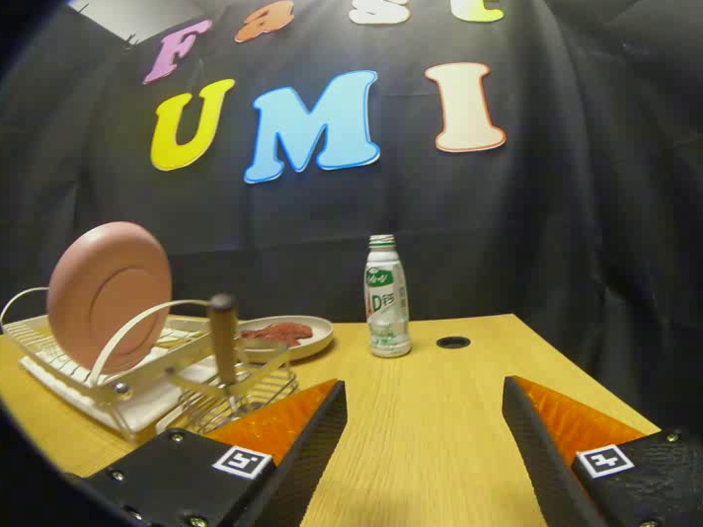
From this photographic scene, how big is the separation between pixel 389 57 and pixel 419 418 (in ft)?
2.85

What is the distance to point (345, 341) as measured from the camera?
1.732 feet

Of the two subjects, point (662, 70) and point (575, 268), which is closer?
point (662, 70)

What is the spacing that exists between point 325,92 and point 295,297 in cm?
56.7

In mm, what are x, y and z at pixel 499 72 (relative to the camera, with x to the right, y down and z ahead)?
(333, -553, 609)

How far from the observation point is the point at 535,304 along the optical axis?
0.61 metres

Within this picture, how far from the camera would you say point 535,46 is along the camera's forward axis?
1.921 ft

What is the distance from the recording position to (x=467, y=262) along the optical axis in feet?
2.08

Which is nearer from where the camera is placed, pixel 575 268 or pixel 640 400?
pixel 640 400

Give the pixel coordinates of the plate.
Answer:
(110,295)

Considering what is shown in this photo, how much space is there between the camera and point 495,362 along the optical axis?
36.1cm

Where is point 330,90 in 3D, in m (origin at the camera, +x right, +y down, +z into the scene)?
(-0.079, -0.484, 0.696)

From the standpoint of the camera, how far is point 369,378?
366 mm

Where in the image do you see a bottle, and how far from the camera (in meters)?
(387, 295), 0.432 meters

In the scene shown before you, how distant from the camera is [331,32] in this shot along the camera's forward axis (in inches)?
27.93

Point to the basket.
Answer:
(237, 396)

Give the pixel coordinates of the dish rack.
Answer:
(85, 362)

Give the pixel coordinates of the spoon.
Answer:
(224,338)

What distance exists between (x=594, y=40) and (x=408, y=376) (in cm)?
95.3

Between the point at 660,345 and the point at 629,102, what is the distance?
23.16 inches

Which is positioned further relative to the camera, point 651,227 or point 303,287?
point 303,287

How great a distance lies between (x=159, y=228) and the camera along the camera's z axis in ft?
2.66
